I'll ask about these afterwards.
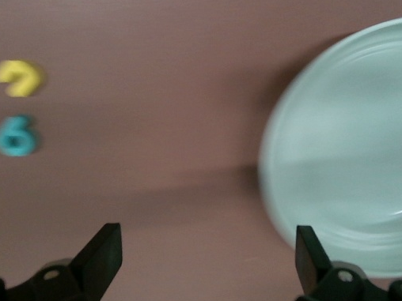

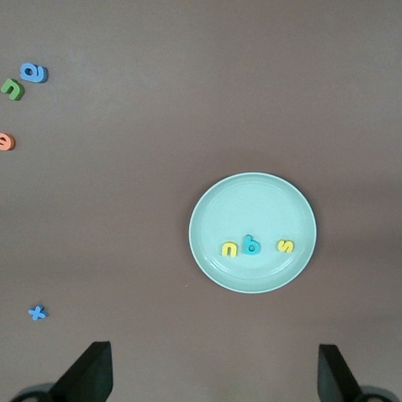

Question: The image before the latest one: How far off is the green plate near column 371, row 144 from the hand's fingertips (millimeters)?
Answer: 145 mm

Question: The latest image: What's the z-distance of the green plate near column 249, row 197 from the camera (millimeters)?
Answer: 561 mm

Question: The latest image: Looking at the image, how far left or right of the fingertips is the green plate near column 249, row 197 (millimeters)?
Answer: 26 mm right

